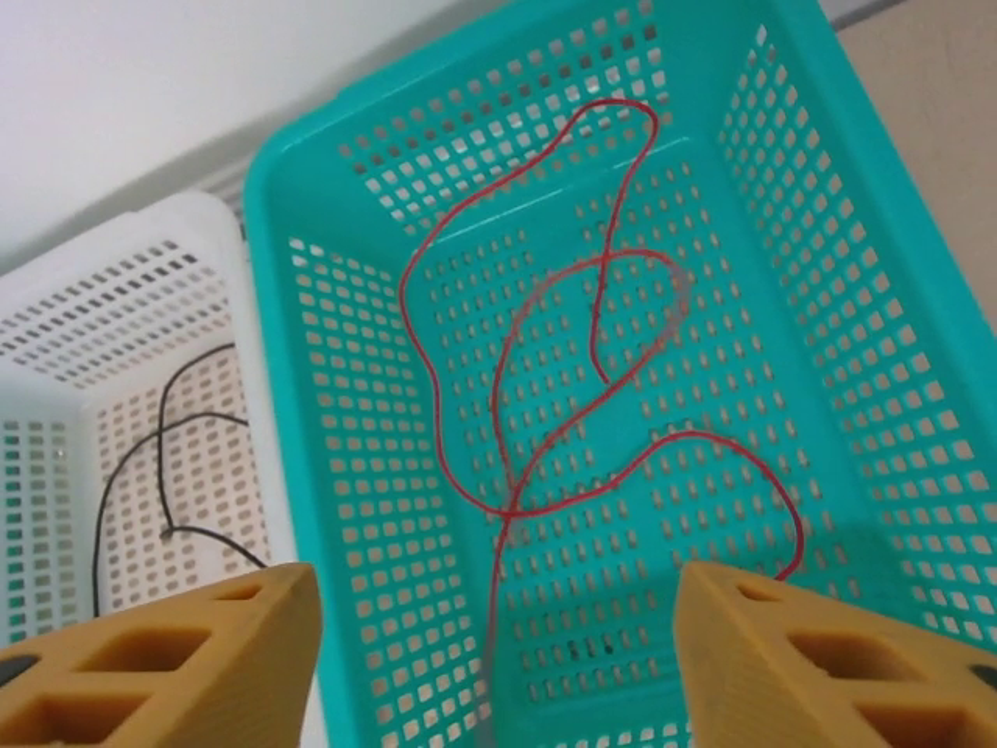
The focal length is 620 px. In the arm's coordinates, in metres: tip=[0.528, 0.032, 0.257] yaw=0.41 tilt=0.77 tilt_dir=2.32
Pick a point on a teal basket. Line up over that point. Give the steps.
Teal basket: pixel (832, 349)
Where the gripper would land: (646, 545)
Offset right in the picture: about 0.089 m
Offset up in the picture: about 0.085 m
Picture right, in the arm's axes = (cos(yaw), sin(yaw)) = (cos(0.41), sin(0.41)) = (0.917, 0.399)
Picture up, in the arm's axes = (-sin(yaw), cos(yaw)) = (-0.399, 0.917)
Move = offset right * picture right + offset up * picture up = 0.089 * (0.917, 0.399) + 0.085 * (-0.399, 0.917) = (0.048, 0.113) m
Goal = tip + move = (0.528, 0.032) + (0.048, 0.113) = (0.576, 0.145) m
Distance to move = sqrt(0.048^2 + 0.113^2) = 0.123 m
Lined up to begin with (within 0.02 m)? 0.123 >= 0.02, so no
